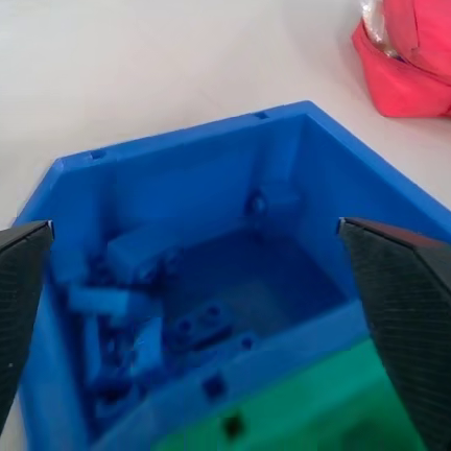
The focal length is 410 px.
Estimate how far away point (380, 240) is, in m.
0.085
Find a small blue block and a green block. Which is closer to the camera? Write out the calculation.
Small blue block: pixel (147, 250), depth ≈ 20.6 cm
Green block: pixel (322, 411), depth ≈ 12.1 cm
Depths: 12.1 < 20.6
Closer: green block
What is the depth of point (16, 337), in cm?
7.7
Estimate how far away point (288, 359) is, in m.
0.120
